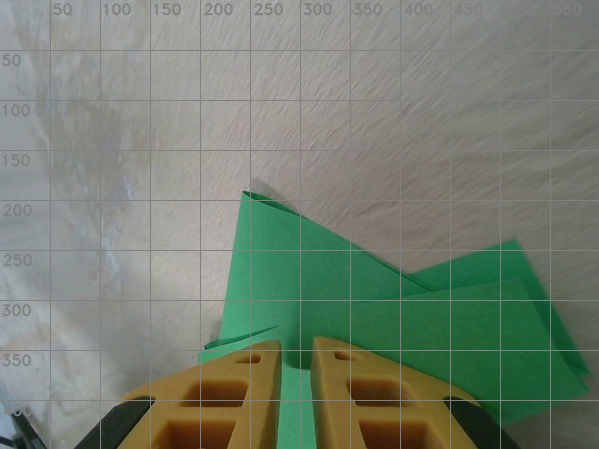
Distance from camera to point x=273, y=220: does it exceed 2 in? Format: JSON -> {"value": true}
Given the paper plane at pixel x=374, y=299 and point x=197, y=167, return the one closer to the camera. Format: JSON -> {"value": "paper plane at pixel x=374, y=299"}
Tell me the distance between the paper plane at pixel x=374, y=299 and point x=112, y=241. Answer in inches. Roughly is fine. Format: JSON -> {"value_in": 5}
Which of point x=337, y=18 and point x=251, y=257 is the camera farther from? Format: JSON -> {"value": "point x=251, y=257"}
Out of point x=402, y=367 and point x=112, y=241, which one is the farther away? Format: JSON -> {"value": "point x=112, y=241"}
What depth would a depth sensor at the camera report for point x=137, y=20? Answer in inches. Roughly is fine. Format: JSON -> {"value_in": 4}
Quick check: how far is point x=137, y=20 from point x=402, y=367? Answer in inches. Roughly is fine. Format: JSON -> {"value_in": 4}
